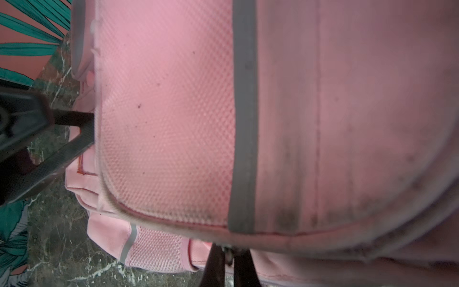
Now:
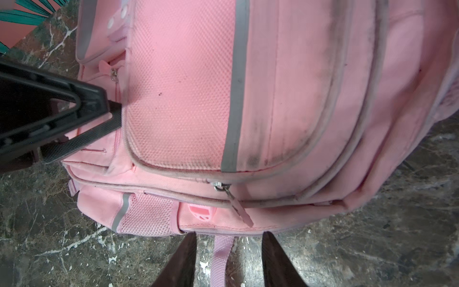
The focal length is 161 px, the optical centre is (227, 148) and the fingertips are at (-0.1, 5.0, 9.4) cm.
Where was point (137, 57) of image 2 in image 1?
[107, 59]
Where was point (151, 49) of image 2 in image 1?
[122, 44]
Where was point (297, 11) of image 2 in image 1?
out of view
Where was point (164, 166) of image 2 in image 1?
[148, 213]
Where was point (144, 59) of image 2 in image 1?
[115, 60]
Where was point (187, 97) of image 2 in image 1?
[170, 106]
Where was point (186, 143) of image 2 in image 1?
[173, 179]
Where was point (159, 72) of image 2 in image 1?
[134, 75]
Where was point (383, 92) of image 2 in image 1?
out of view
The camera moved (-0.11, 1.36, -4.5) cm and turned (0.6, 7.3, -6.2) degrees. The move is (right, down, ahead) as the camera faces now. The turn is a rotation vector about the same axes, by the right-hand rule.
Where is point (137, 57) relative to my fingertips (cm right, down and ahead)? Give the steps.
Same point in image 1: (107, 59)
Lens distortion: small
Without the rotation = (107, 59) rotated by (-0.6, -7.3, 6.2) degrees = (84, 37)
Parallax in x = 84 - 137 = -53 px
Pixels from centre = 84 - 227 = -143 px
Depth = (focal length * move right - pixels from centre * move ahead) / parallax = (161 * (-0.11) - (-143) * (-4.5)) / (-53) = (-17.71 - 643.5) / (-53) = -661.21 / (-53) = 12.5 cm
Right of the camera ≈ -7.0 cm
Down from the camera ≈ -6.6 cm
Offset = (right, down, depth) - fingertips = (-7.0, -6.6, 12.5) - (-0.1, 5.0, 9.4) = (-6.9, -11.6, 3.1) cm
Would closing now pinch that exact spot? no
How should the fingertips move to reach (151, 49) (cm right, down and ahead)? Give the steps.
Same point in image 1: (122, 44)
Lens distortion: small
Without the rotation = (122, 44) rotated by (-0.6, -7.3, 6.2) degrees = (104, 24)
Parallax in x = 104 - 151 = -47 px
Pixels from centre = 104 - 227 = -123 px
Depth = (focal length * move right - pixels from centre * move ahead) / parallax = (161 * (-0.11) - (-123) * (-4.5)) / (-47) = (-17.71 - 553.5) / (-47) = -571.21 / (-47) = 12.2 cm
Right of the camera ≈ -5.8 cm
Down from the camera ≈ -7.1 cm
Offset = (right, down, depth) - fingertips = (-5.8, -7.1, 12.2) - (-0.1, 5.0, 9.4) = (-5.7, -12.1, 2.8) cm
Would closing now pinch that exact spot? no
